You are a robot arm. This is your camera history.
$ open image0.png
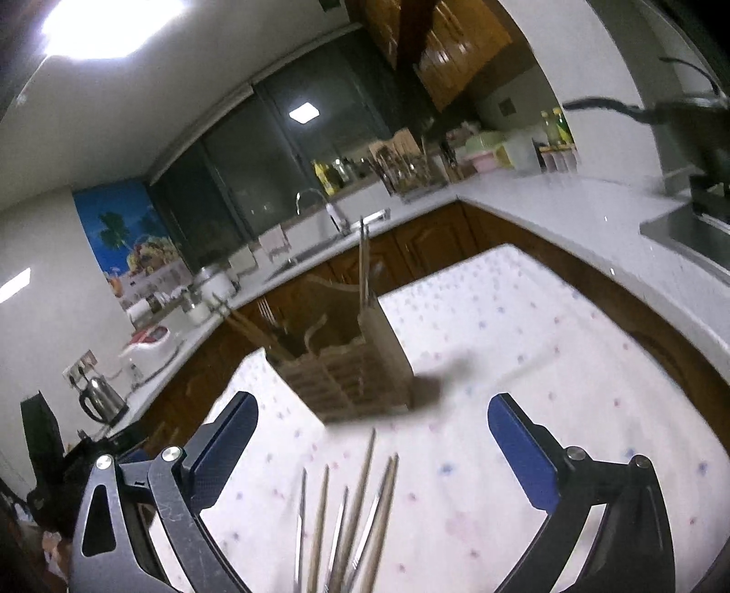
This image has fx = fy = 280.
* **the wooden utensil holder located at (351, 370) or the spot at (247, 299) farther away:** the spot at (247, 299)
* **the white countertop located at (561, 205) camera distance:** 0.494 m
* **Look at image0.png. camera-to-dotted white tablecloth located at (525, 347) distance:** 0.315 m
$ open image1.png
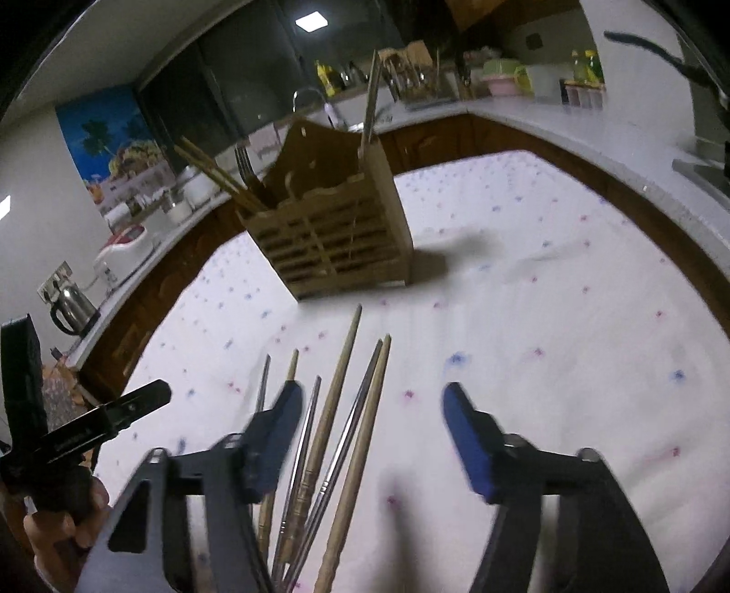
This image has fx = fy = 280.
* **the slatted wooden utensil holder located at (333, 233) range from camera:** 0.250 m
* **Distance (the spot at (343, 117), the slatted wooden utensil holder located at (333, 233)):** 1.622 m
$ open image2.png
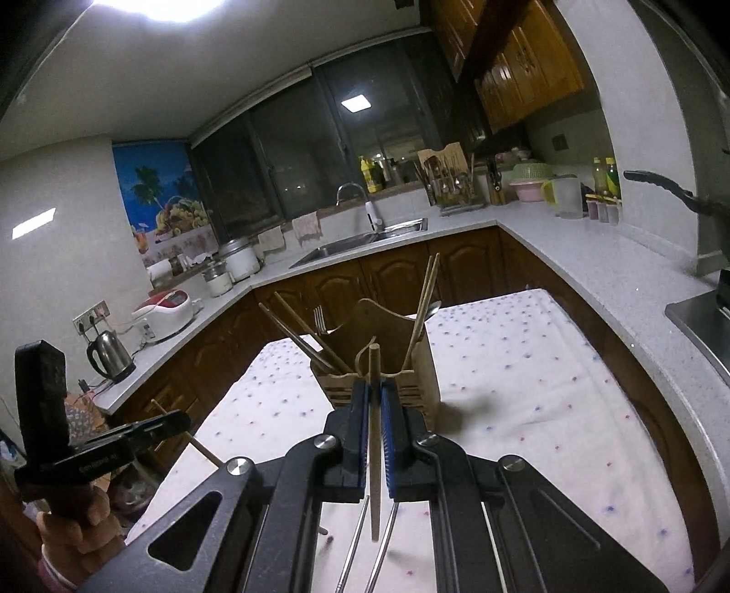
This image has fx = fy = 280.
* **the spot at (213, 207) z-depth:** 2.132 m
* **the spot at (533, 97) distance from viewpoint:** 0.724 m
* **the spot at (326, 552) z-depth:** 0.230 m
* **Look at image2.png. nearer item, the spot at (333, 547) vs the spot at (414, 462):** the spot at (414, 462)
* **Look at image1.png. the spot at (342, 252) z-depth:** 0.264 m
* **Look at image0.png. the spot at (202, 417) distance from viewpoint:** 1.095 m
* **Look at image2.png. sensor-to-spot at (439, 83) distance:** 1.453 m
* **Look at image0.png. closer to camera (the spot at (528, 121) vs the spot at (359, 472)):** the spot at (359, 472)
